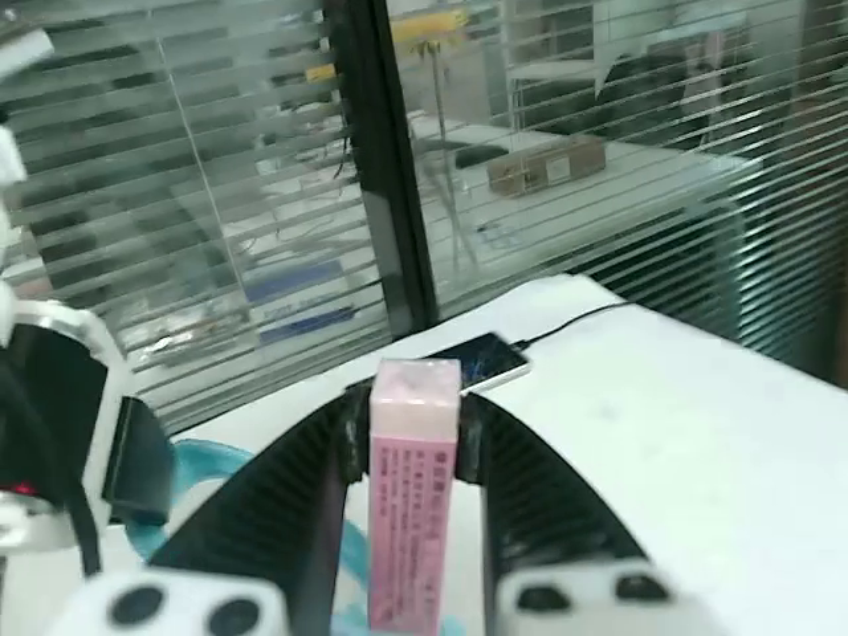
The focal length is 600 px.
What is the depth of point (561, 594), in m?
0.076
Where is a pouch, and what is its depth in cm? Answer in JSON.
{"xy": [200, 467], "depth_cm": 20.4}
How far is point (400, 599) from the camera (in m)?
0.144
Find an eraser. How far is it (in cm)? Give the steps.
Location: (414, 518)
Edges: (368, 492), (449, 497)
Apparent size = sqrt((449 - 368)^2 + (497 - 492)^2) = 81 px
True size: about 1.8 cm
Depth = focal length * true size / apparent size = 600 * 1.8 / 81 = 13.3 cm
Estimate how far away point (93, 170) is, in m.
0.552
